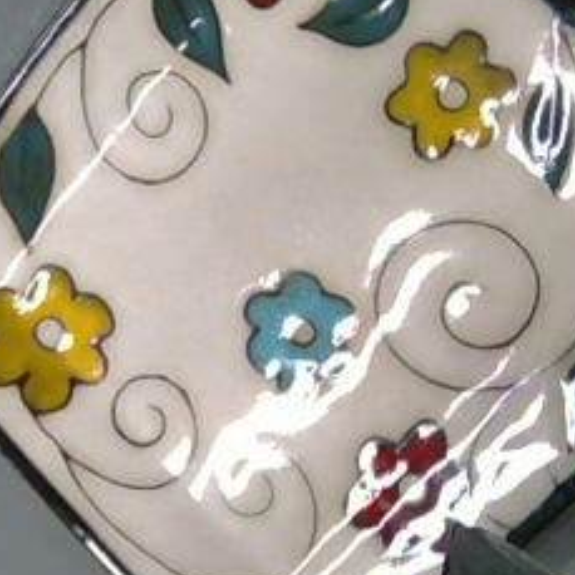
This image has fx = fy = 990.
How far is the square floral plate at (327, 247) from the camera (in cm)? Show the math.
Real size: about 21.3 cm
Edges: (71, 0), (570, 498)
Apparent size = sqrt((570 - 71)^2 + (498 - 0)^2) = 705 px
Depth = focal length * real size / apparent size = 990 * 21.3 / 705 = 29.9 cm
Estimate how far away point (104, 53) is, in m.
0.308
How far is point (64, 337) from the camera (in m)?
0.323
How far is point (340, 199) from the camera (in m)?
0.291
